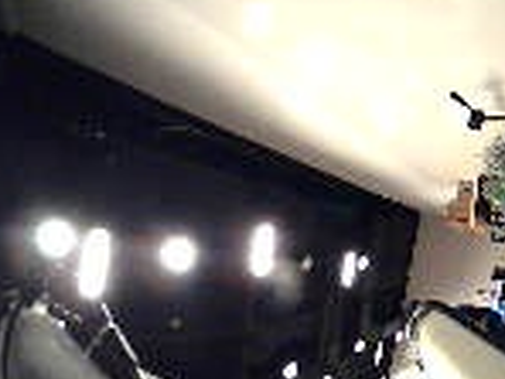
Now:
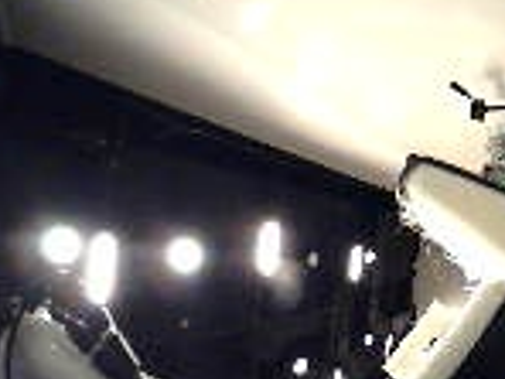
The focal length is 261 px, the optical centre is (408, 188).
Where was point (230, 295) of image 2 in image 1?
[224, 295]
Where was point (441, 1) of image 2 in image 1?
[443, 11]
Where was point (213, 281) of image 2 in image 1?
[206, 281]
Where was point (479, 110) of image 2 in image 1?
[477, 121]
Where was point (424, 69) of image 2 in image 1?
[424, 78]
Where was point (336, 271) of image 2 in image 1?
[329, 276]
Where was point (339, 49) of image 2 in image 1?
[341, 55]
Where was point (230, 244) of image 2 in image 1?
[225, 244]
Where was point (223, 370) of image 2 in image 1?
[221, 368]
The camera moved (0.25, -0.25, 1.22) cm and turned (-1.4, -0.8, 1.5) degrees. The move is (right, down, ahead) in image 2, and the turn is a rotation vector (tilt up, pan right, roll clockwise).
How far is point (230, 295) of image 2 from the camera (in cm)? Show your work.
Match in image 1: (224, 295)
Lens distortion: too large to triangulate
Depth ≈ 264.8 cm
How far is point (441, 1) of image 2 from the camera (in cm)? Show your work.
Match in image 1: (443, 11)
Lens distortion: too large to triangulate
Depth ≈ 72.7 cm
